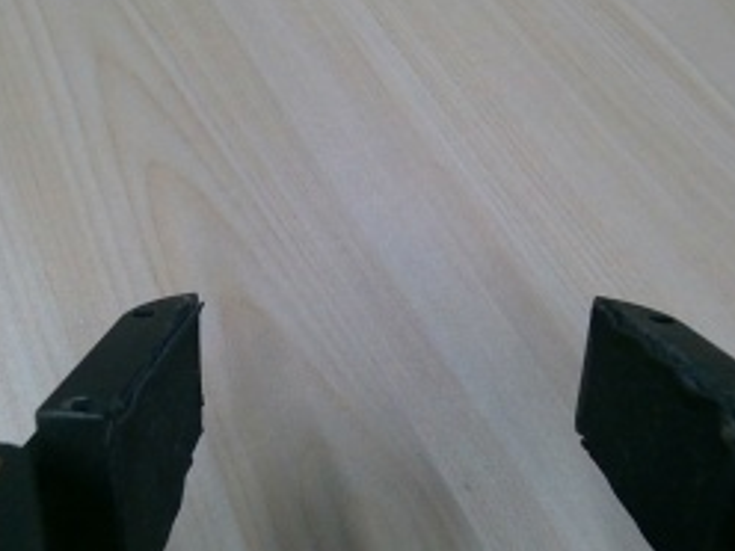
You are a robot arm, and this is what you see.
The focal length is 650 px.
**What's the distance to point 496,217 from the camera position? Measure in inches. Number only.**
6.6

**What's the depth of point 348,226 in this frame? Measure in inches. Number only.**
6.3

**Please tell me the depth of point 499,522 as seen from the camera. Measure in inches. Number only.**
5.2

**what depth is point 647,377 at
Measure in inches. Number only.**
3.3

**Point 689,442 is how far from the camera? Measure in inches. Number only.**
3.0

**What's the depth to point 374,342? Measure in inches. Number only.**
5.8

